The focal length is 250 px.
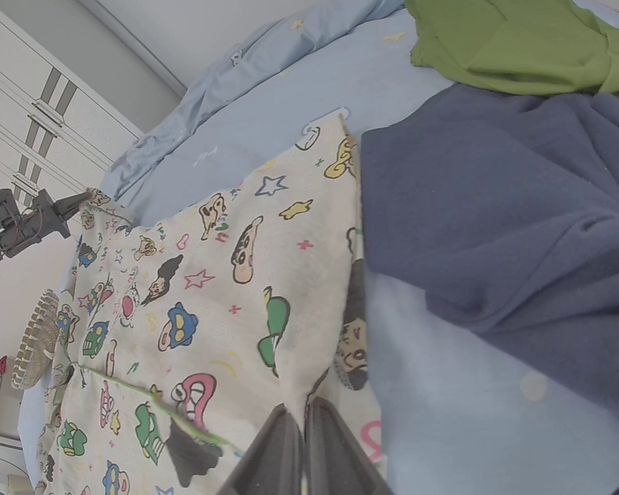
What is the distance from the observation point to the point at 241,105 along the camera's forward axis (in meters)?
0.441

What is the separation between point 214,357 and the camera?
0.449 feet

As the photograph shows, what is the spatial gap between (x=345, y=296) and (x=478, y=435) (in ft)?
0.257

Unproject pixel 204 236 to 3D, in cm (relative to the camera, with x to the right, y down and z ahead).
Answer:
(-10.0, -1.2, 22.8)

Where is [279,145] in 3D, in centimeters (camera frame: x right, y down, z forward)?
(-3.1, -11.0, 25.9)

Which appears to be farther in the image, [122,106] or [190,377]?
[122,106]

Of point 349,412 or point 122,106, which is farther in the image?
point 122,106

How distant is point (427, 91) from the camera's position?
0.187 m

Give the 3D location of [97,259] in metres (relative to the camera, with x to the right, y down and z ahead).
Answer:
(-0.362, 0.012, 0.343)

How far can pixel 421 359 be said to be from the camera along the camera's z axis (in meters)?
0.091

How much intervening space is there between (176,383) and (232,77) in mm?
606

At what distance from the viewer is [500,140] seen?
0.105 metres

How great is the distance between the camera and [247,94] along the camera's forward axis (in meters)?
0.477

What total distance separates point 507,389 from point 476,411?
0.014 metres

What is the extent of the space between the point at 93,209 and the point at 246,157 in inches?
13.52

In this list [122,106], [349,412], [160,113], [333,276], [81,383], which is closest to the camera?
[349,412]

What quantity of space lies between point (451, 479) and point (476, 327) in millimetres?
57

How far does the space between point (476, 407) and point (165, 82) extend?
194.7cm

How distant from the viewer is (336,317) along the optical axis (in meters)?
0.101

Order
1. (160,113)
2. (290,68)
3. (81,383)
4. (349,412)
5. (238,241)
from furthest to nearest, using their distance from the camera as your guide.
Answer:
(160,113) > (290,68) > (81,383) > (238,241) > (349,412)

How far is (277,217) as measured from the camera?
15.9cm

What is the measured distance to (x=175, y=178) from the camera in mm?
413

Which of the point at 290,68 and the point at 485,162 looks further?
the point at 290,68
